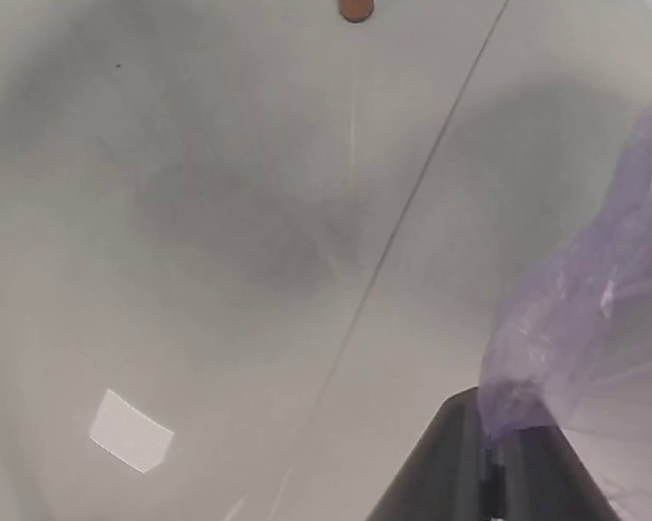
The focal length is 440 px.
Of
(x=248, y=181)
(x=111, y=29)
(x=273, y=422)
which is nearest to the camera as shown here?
(x=273, y=422)

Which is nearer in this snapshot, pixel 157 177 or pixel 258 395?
pixel 258 395

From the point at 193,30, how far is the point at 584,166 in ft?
1.023

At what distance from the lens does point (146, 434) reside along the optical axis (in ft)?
0.815

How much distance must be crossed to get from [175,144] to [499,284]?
0.227 meters

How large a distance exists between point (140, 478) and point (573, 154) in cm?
33.7

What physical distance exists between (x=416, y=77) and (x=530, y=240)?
5.56 inches

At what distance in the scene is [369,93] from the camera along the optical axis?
0.951 feet

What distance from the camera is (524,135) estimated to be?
271 millimetres

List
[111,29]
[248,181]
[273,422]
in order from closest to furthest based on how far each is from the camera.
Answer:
[273,422] → [248,181] → [111,29]

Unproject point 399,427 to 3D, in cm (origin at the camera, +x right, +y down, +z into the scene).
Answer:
(3.5, 9.2, 23.8)

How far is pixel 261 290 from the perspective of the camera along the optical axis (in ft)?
0.866

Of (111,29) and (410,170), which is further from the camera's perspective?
(111,29)

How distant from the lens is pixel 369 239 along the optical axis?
265 millimetres

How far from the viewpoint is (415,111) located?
0.930 ft

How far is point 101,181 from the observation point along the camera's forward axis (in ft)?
0.953

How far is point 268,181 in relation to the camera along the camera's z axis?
0.919ft

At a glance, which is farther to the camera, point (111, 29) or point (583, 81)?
point (111, 29)

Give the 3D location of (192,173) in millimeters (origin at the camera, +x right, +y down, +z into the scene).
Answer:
(-87, -52, 286)

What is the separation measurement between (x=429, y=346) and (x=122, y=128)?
24.7cm

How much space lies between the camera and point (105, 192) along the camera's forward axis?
0.945 feet

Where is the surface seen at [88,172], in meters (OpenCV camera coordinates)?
(-0.163, -0.051, 0.293)

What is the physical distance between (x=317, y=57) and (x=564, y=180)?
0.198m
